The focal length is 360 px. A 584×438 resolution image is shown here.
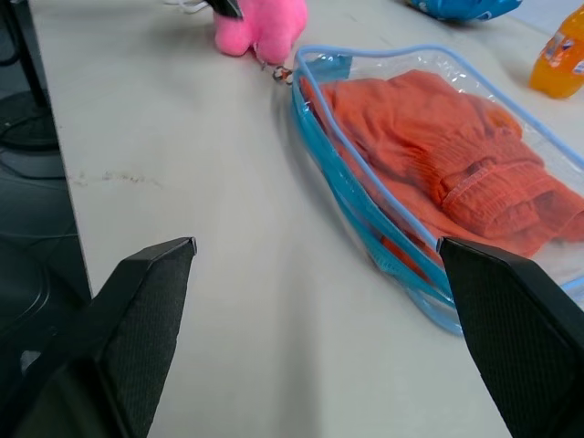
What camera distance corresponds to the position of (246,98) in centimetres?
33.3

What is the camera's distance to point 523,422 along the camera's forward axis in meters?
0.066

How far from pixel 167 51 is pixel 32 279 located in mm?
297

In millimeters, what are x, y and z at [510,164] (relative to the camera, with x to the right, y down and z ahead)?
(159, -38, 256)

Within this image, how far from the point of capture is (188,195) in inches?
9.43

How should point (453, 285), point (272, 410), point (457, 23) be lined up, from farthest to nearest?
1. point (457, 23)
2. point (272, 410)
3. point (453, 285)

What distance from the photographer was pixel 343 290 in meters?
0.208

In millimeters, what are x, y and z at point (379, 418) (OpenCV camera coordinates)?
(41, 91, 163)

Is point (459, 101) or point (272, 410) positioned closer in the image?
point (272, 410)

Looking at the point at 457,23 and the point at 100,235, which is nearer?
the point at 100,235

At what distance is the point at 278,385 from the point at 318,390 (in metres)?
0.019

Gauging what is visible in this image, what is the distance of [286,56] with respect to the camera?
0.347 metres

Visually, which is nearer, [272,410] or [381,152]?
[272,410]

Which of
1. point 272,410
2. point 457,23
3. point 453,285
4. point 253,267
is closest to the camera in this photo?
point 453,285

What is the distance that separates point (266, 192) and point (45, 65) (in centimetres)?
24.5

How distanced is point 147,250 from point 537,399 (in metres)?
0.084

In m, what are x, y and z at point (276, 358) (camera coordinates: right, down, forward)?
(-0.005, 0.068, 0.175)

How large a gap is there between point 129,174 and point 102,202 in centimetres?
2.9

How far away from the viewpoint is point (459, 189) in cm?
23.4

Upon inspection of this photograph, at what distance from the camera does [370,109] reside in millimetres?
283

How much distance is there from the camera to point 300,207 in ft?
0.815

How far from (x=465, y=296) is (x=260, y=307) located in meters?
0.122

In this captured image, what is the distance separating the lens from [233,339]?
177 mm
